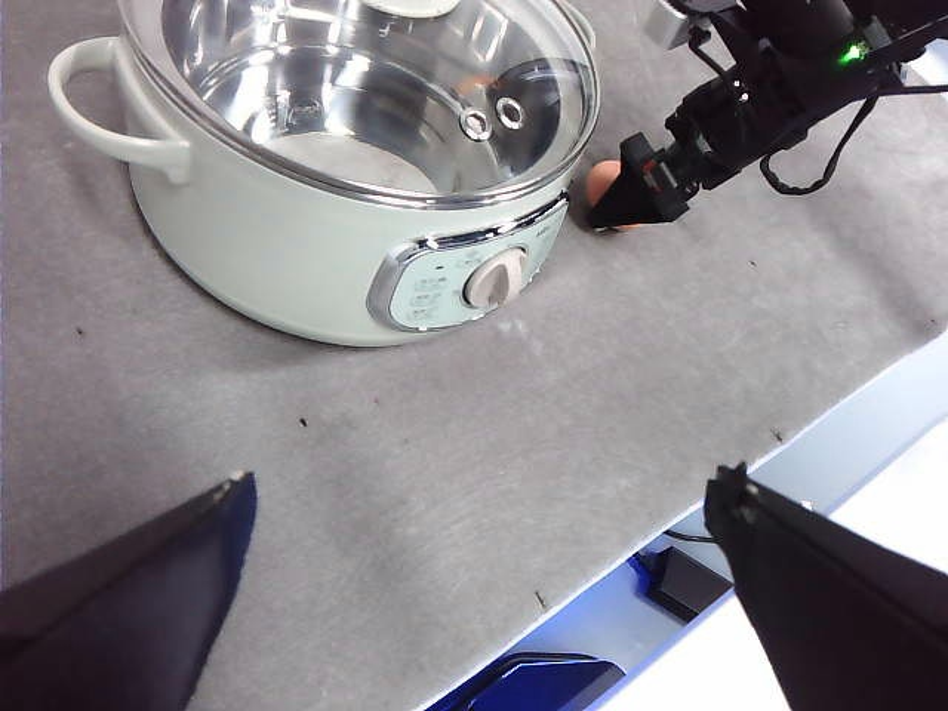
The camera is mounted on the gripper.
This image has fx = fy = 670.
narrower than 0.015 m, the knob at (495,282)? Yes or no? no
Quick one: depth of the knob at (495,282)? Somewhere near 34.8 cm.
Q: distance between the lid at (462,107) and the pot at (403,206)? Looks like 18.0 cm.
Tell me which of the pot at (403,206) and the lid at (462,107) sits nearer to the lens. Pretty sure it's the pot.
